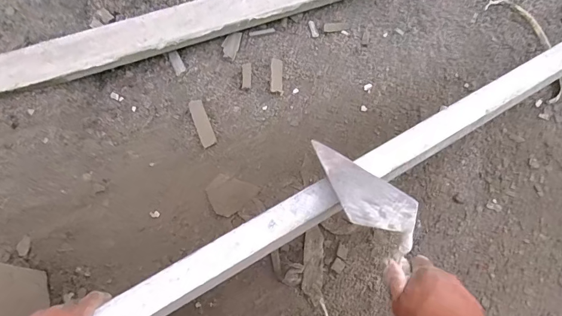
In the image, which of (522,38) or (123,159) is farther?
(522,38)

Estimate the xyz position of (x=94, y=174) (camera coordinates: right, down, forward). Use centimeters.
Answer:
(-38.3, 3.4, 76.9)

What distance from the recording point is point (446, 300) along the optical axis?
396 mm

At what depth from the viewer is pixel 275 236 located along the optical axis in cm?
49.9

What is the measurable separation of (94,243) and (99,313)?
1.029 feet

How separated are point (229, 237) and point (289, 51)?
536mm

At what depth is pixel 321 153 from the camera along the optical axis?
1.757 feet

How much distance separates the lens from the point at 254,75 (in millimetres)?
857

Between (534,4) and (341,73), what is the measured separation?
573mm

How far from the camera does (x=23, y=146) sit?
749mm

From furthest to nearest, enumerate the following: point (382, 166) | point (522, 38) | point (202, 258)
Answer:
point (522, 38)
point (382, 166)
point (202, 258)

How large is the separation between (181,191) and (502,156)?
687 millimetres

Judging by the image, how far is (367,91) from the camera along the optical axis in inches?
33.92

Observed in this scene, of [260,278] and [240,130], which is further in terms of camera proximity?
[240,130]

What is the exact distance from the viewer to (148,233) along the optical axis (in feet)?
2.403

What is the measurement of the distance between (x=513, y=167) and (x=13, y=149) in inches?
40.63

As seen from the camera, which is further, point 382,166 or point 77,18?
point 77,18

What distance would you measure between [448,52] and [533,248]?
48.2cm

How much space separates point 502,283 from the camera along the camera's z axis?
2.311ft

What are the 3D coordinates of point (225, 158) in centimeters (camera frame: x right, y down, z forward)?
(-11.7, 0.1, 78.6)

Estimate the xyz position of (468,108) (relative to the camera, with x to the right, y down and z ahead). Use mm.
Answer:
(303, -80, 605)

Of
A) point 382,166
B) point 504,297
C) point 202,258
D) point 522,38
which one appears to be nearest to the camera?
point 202,258

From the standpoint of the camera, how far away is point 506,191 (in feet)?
2.557
